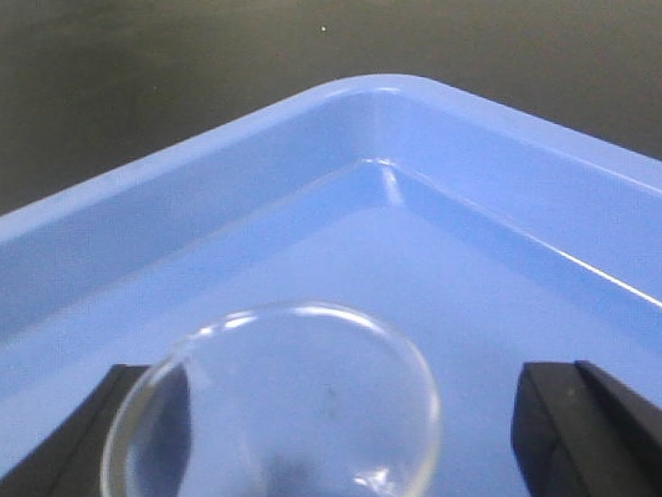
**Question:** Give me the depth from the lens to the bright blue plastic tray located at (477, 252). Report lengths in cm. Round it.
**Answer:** 20 cm.

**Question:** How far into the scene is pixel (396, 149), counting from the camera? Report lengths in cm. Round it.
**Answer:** 23 cm.

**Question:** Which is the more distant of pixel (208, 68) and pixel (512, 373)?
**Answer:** Pixel (208, 68).

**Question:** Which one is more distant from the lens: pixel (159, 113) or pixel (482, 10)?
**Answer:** Pixel (482, 10).

